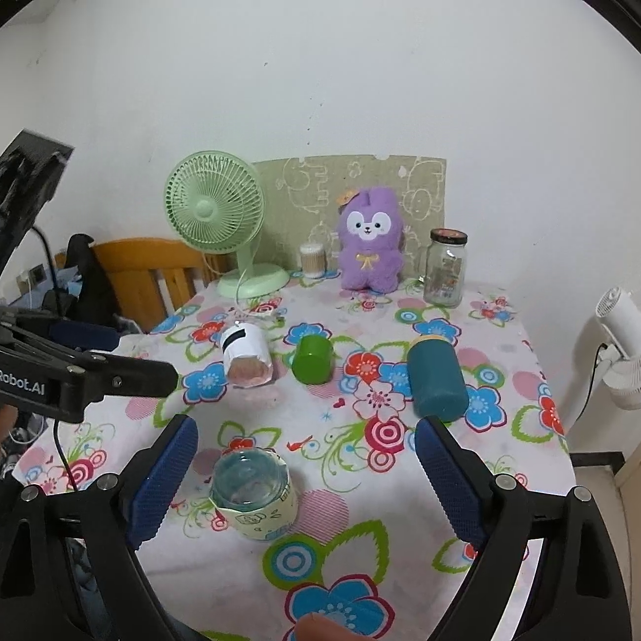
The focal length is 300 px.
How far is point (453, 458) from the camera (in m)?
0.081
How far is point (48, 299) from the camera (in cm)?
79.1
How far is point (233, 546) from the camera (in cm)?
21.3
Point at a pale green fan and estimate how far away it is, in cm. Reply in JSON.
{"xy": [213, 190], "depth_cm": 47.8}
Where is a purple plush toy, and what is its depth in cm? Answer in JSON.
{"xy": [372, 226], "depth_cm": 55.8}
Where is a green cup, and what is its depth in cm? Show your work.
Position in the image: (311, 366)
Edge pixels: (312, 334), (312, 384)
Apparent span = 384 - 334 = 50 px
True span ≈ 6.4 cm
Depth = focal length × true span / apparent span = 300 × 6.4 / 50 = 38.4 cm
